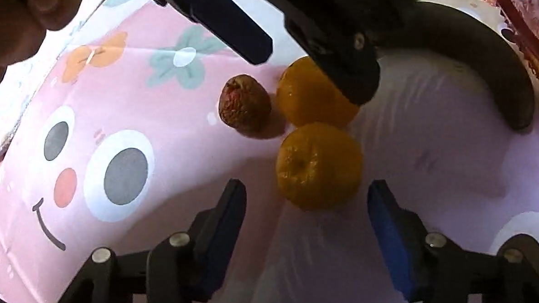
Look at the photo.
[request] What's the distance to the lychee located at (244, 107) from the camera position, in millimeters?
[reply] 150
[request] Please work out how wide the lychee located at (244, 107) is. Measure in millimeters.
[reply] 33
